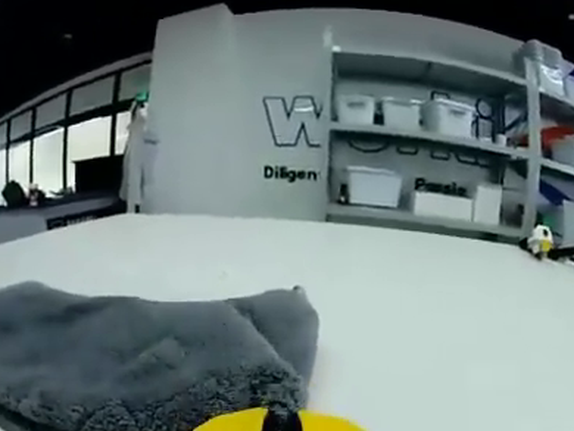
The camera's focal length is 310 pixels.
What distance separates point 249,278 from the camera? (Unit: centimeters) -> Approximately 42.0 centimeters.
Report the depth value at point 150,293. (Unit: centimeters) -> Roughly 34.1 centimeters from the viewpoint.
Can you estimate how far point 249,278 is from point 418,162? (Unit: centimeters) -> They're about 242.0 centimeters apart.
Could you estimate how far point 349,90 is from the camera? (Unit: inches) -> Roughly 99.4 inches from the viewpoint.
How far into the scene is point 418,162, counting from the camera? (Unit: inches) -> I'd estimate 97.1 inches.
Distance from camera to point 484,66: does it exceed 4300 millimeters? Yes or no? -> no
